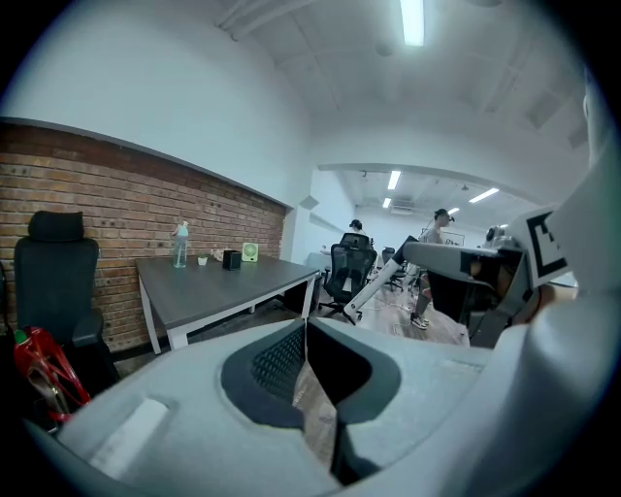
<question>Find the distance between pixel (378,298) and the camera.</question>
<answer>Roughly 113.4 inches.</answer>
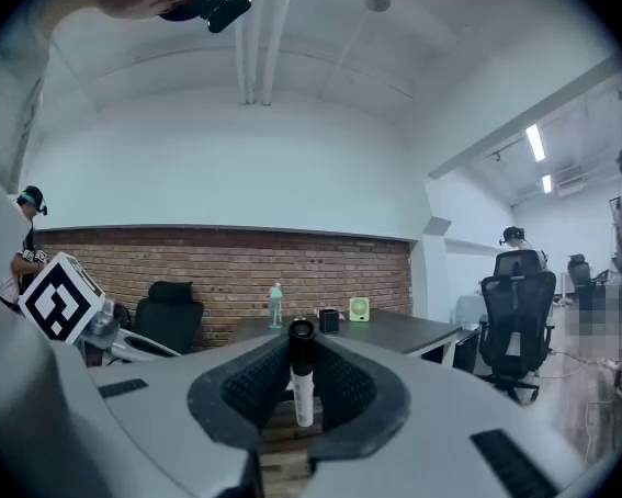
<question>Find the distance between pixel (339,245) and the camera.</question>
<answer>Roughly 57.4 inches.</answer>
